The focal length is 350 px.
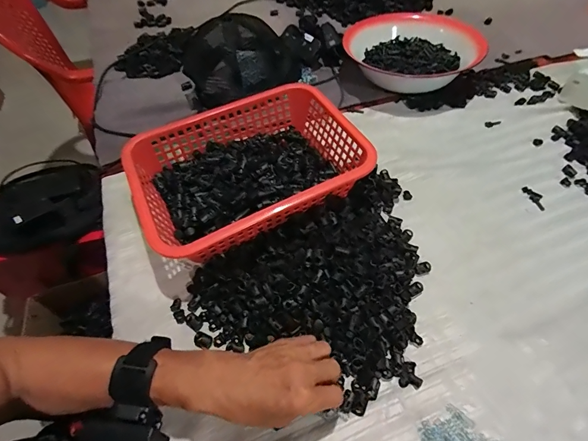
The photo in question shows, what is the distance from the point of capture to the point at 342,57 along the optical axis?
2.354 feet

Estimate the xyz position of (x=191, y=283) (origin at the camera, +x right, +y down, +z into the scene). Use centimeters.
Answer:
(-12.8, 8.0, 43.8)

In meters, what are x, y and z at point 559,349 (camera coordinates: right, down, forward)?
(0.293, 0.143, 0.386)

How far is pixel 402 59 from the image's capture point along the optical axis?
27.22 inches

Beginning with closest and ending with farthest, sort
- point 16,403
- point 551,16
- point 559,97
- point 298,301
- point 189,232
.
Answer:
point 16,403
point 298,301
point 189,232
point 559,97
point 551,16

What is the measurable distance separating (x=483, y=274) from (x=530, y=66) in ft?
1.687

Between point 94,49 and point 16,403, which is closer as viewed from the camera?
point 16,403

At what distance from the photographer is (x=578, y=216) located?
0.499 metres

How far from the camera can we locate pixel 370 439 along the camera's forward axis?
1.124 feet

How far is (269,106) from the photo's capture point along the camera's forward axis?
54.6 centimetres

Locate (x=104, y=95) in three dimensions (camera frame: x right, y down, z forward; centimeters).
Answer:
(-35.0, -23.1, 64.6)

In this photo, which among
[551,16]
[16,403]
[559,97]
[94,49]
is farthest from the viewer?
[94,49]

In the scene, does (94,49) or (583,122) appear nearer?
(583,122)

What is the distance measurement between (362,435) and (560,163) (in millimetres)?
510

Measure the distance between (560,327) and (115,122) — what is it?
72.6 cm

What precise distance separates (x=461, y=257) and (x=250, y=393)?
1.084ft

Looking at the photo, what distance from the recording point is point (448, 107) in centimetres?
64.1

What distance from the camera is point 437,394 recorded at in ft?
1.198

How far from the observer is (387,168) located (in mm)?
548

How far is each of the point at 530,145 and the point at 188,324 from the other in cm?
59.8

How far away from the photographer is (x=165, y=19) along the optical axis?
0.820 meters

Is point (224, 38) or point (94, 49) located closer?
point (224, 38)

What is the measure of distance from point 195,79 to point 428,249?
52.9cm
